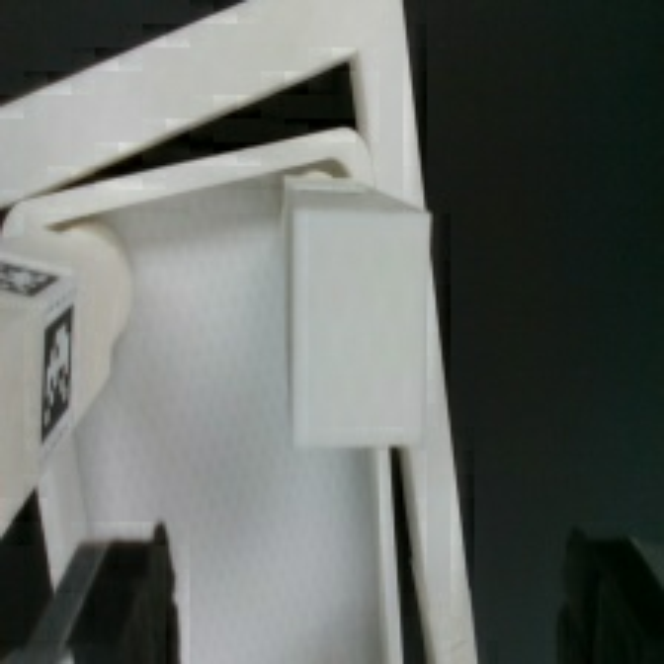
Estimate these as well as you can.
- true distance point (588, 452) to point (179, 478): 222 millimetres
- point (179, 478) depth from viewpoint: 233 millimetres
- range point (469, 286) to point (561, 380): 62 millimetres
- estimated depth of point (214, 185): 219 millimetres
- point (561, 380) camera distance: 257 millimetres
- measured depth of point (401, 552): 243 millimetres
